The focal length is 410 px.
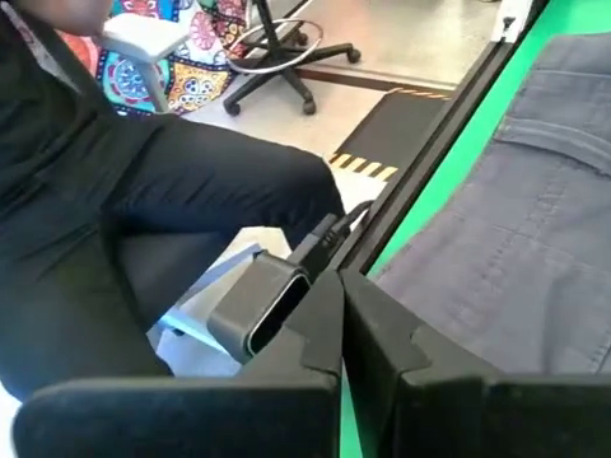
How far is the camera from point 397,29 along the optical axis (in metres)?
1.98

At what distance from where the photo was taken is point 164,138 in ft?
2.02

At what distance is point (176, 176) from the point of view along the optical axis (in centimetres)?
60.7

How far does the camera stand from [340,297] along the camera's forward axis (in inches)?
3.48

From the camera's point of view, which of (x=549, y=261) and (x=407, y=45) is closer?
(x=549, y=261)

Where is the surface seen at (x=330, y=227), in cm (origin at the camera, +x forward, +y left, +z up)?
(21.5, -1.3, 0.1)

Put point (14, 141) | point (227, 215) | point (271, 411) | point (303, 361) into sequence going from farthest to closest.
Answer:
point (227, 215) > point (14, 141) > point (303, 361) > point (271, 411)

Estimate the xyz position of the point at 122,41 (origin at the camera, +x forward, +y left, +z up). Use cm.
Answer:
(71.7, 32.3, 33.2)

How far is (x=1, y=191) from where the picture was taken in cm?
47.8

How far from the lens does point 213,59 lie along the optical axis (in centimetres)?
211.5

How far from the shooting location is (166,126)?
2.066ft

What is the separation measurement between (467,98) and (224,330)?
0.25 metres

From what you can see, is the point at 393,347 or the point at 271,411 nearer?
the point at 271,411

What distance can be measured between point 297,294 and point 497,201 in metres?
0.11

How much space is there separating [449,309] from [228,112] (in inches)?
72.07

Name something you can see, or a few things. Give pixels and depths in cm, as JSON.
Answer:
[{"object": "seated person", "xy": [145, 191], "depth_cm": 59.8}]

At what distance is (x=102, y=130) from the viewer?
588 millimetres

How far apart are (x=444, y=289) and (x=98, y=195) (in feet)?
1.69
